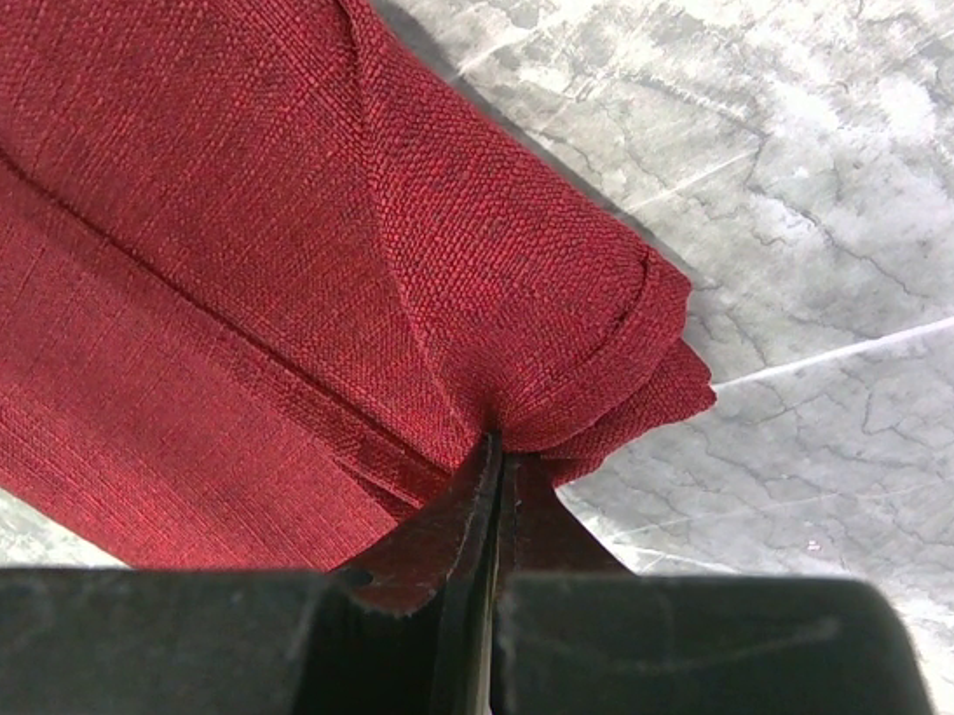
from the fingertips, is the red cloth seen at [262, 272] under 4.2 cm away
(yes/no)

no

